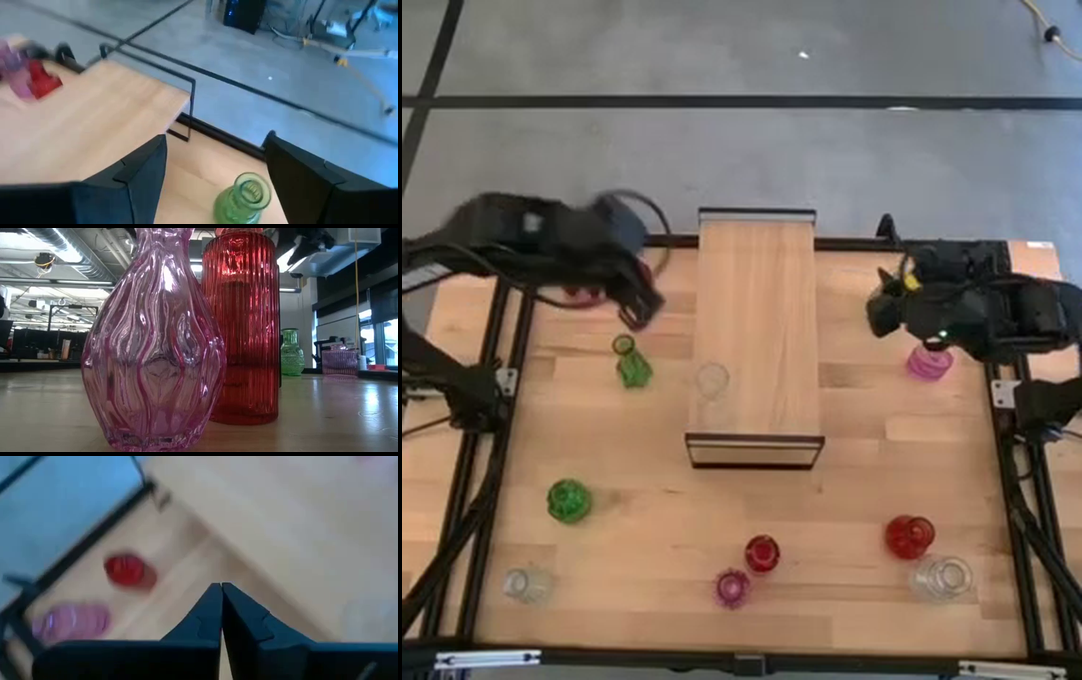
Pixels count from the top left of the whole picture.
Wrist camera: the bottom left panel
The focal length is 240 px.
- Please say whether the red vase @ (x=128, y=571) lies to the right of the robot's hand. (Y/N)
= N.
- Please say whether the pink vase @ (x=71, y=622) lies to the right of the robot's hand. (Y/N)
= N.
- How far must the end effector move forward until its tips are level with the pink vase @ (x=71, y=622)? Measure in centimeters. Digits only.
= 17.5
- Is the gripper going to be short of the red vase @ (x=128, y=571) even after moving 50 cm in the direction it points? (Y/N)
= N.
